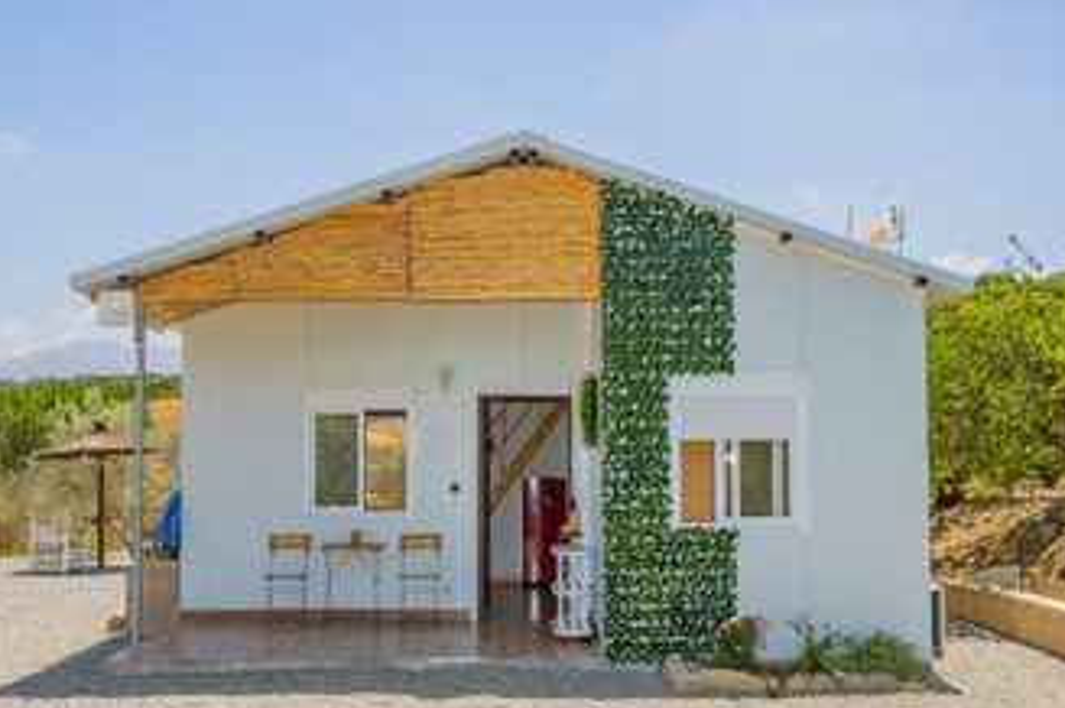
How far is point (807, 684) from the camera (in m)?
7.812
